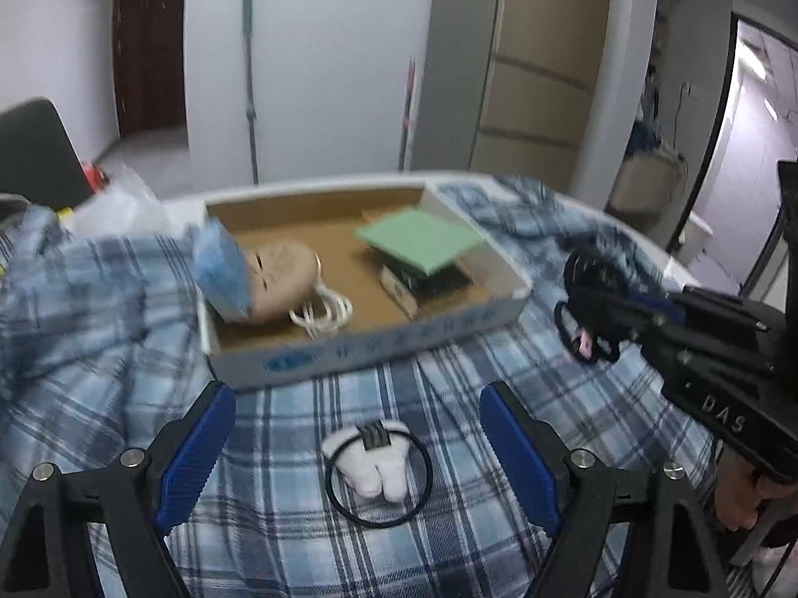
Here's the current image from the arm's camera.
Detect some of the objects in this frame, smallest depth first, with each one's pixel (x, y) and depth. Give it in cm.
1. white tooth-shaped toy: [373, 471]; 15.5 cm
2. white cable: [338, 309]; 23.7 cm
3. beige round object: [283, 275]; 24.3 cm
4. green sticky note pad: [428, 242]; 27.7 cm
5. clear plastic bag: [127, 206]; 29.5 cm
6. cardboard box: [327, 219]; 36.2 cm

